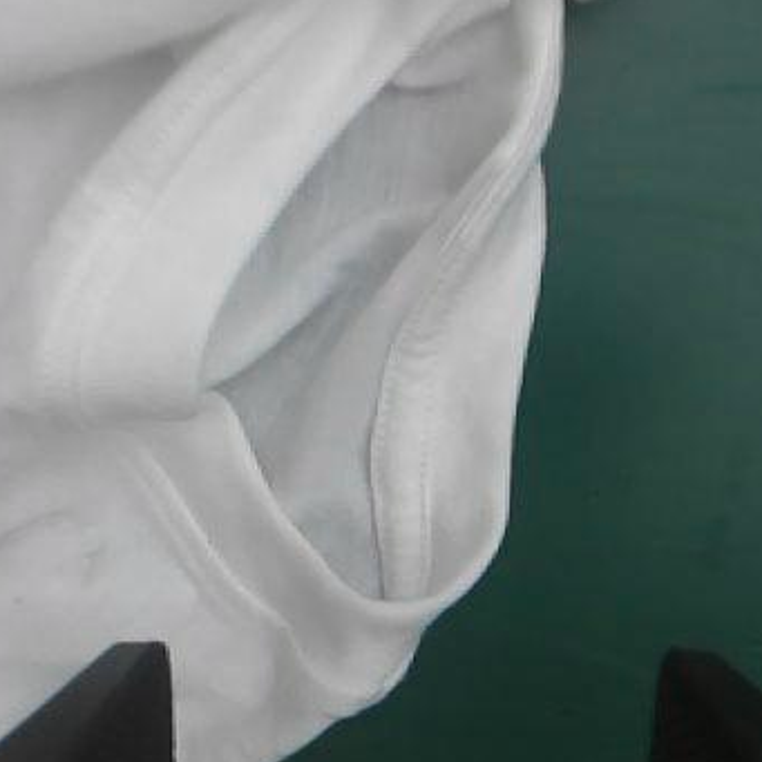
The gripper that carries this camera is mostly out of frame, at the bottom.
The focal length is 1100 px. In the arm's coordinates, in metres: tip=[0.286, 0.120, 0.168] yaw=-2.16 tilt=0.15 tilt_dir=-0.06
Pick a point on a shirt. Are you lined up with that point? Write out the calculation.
Shirt: pixel (356, 378)
Where the gripper would land: (440, 506)
Error right in the picture: about -0.016 m
Error up in the picture: about 0.023 m
Picture right, in the arm's axes = (cos(yaw), sin(yaw)) = (cos(-2.16), sin(-2.16)) = (-0.556, -0.831)
Picture up, in the arm's axes = (-sin(yaw), cos(yaw)) = (0.831, -0.556)
Move = error right * picture right + error up * picture up = -0.016 * (-0.556, -0.831) + 0.023 * (0.831, -0.556) = (0.028, 0.001) m
Target = tip + move = (0.286, 0.120) + (0.028, 0.001) = (0.314, 0.121) m
Length of the move = sqrt(0.028^2 + 0.001^2) = 0.028 m
Lined up (within 0.02 m)? 0.028 >= 0.02, so no
